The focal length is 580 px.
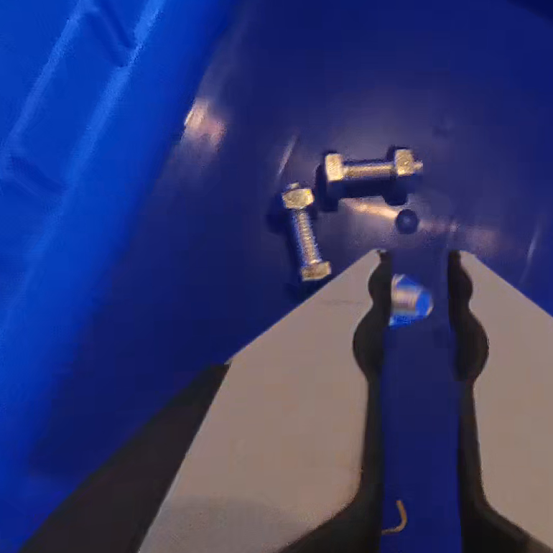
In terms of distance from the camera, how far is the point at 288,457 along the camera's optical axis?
7.9 centimetres

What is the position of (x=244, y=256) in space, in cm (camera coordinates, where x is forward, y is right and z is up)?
(22.9, -0.9, 0.6)

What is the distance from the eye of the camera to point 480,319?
10.1 cm

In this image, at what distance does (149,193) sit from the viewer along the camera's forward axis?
0.765 feet

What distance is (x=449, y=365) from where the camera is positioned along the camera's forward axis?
219 mm

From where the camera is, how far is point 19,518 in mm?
190

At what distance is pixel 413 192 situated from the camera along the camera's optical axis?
0.23m

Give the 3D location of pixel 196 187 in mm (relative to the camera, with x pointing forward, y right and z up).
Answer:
(234, -26, 32)

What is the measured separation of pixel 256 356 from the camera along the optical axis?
101mm

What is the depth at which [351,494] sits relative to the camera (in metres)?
0.07

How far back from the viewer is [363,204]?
231 millimetres
